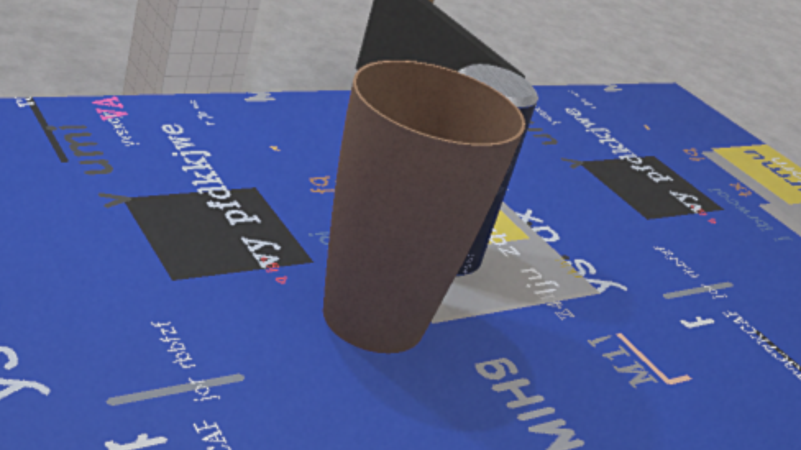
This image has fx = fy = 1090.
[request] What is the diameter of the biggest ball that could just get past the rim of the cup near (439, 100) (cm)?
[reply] 9.3 cm.
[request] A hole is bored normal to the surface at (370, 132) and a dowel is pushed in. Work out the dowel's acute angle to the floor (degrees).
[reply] 3 degrees.
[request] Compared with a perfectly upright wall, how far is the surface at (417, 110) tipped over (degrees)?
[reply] 5 degrees.
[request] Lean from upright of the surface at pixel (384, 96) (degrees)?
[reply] 4 degrees.
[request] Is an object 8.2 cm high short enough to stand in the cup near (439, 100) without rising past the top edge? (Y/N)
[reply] Y.
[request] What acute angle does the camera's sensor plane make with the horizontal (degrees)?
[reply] 60 degrees.
